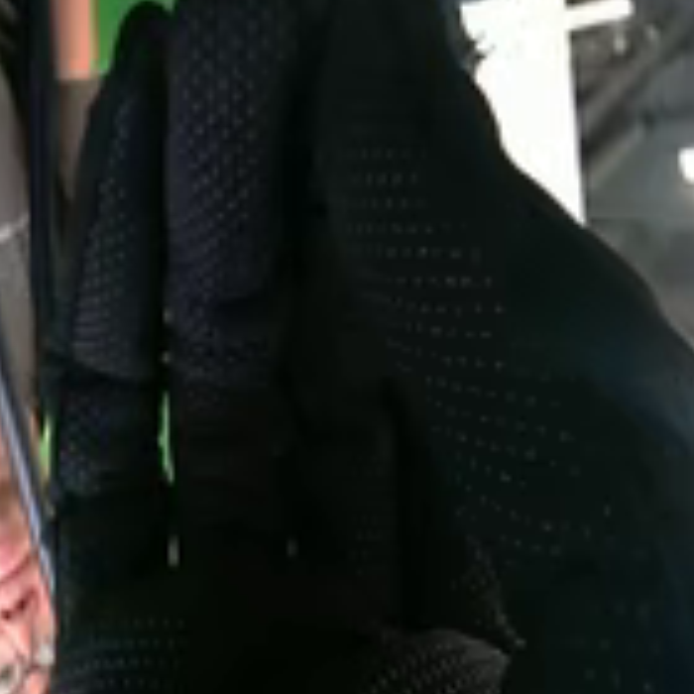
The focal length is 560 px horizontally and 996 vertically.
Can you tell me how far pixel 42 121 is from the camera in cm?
66.3

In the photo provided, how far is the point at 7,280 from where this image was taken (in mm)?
661

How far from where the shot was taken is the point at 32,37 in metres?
0.65

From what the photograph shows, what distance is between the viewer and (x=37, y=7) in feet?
2.12

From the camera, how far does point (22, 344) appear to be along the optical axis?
2.254 ft

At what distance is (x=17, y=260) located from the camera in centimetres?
66.6
